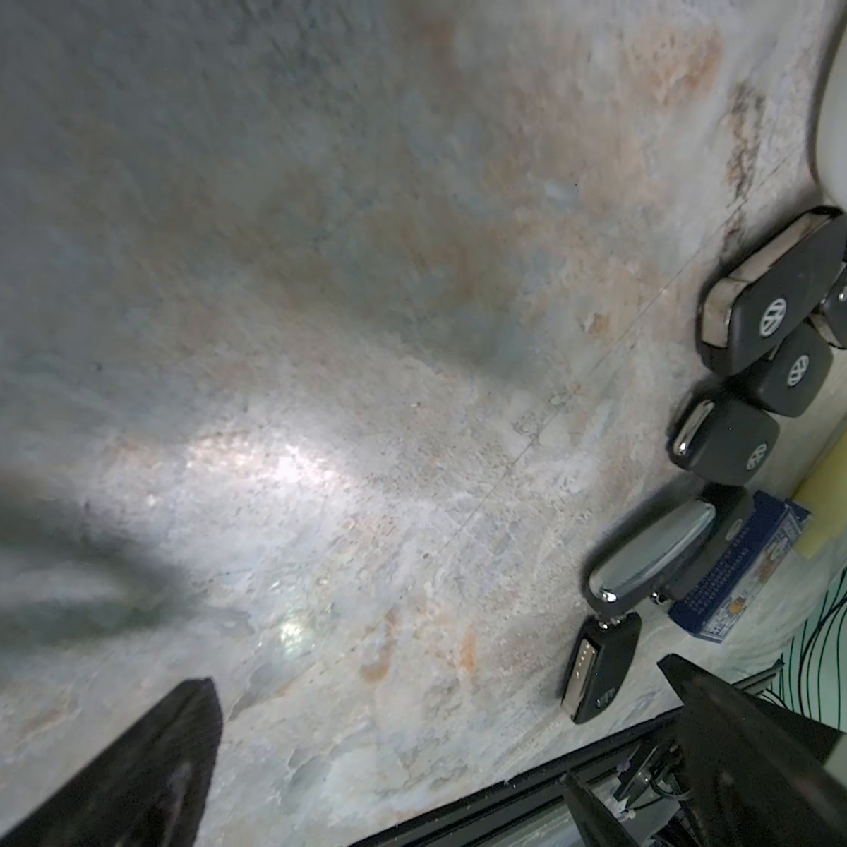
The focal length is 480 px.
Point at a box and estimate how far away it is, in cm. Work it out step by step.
Position in the image: (706, 613)
Edge pixels: (690, 632), (788, 500)
Size in the image = √((788 - 690)² + (632 - 500)²) = 164 px
True size ≈ 9.1 cm
Depth = focal length · true size / size in the image = 480 · 9.1 / 164 = 26.6 cm
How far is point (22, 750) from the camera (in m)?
0.099
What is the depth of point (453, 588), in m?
0.157
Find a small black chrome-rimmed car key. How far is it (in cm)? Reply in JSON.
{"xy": [725, 436], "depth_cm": 18.6}
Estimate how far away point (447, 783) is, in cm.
22.2
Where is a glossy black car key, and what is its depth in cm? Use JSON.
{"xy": [607, 639], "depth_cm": 21.8}
